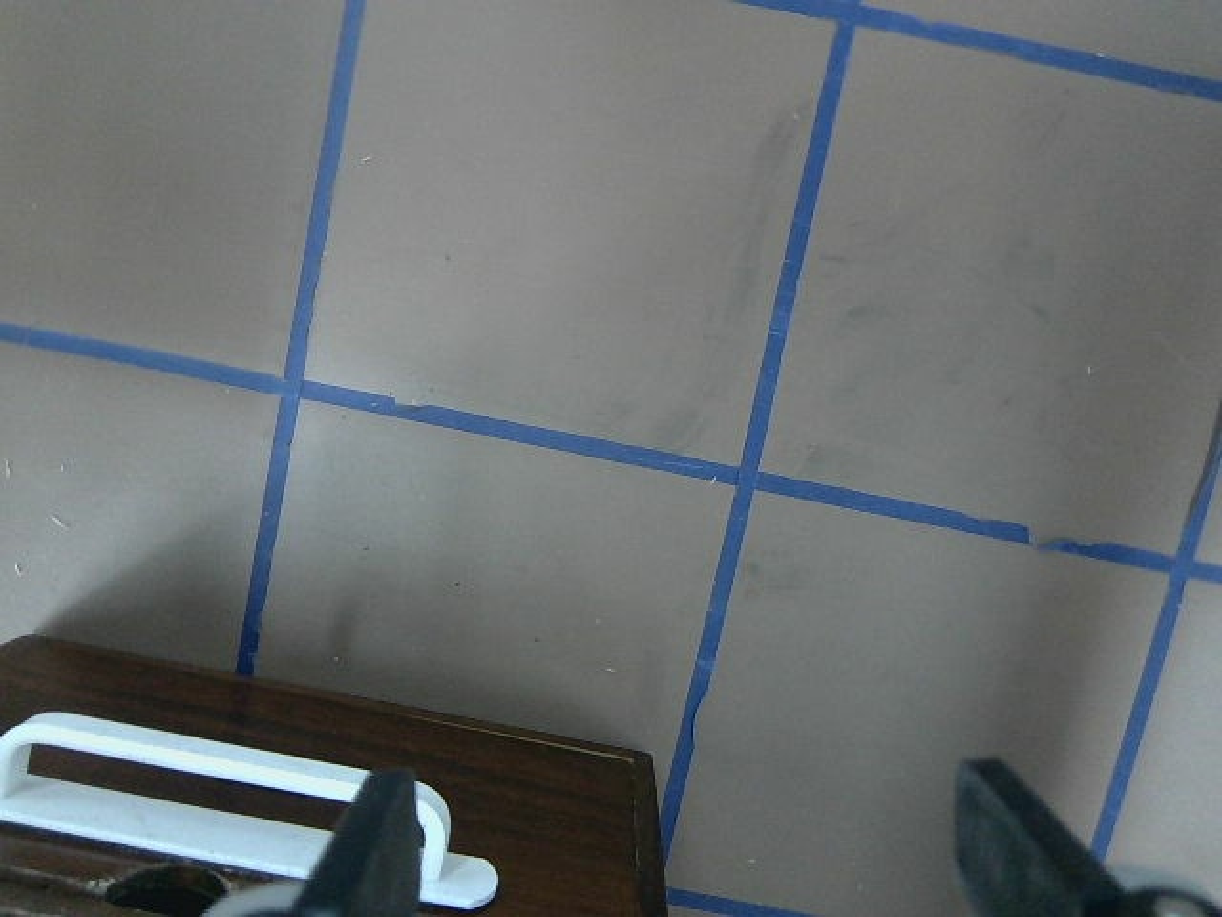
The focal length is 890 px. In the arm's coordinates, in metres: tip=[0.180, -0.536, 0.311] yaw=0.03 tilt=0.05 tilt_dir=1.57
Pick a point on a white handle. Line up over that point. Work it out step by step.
White handle: pixel (277, 849)
Spot straight below the gripper: (642, 539)
Gap right in the image ~ -0.138 m
Gap up in the image ~ -0.088 m
Image right, in the arm's axes = (cos(yaw), sin(yaw)) = (cos(0.03), sin(0.03)) = (1.000, 0.030)
Image up, in the arm's axes = (-sin(yaw), cos(yaw)) = (-0.030, 1.000)
Move = gap right * image right + gap up * image up = -0.138 * (1.000, 0.030) + (-0.088) * (-0.030, 1.000) = (-0.135, -0.092) m
Target = tip + move = (0.180, -0.536) + (-0.135, -0.092) = (0.045, -0.628) m
Length of the move = sqrt((-0.135)**2 + (-0.092)**2) = 0.163 m
Already lined up (within 0.02 m)? 0.163 >= 0.02, so no
